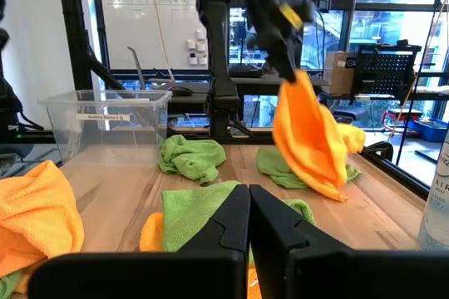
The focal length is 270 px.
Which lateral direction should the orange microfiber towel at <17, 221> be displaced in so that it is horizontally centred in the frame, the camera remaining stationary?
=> right
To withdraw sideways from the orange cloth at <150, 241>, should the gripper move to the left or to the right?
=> right
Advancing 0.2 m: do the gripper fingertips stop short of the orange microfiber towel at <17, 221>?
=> nope
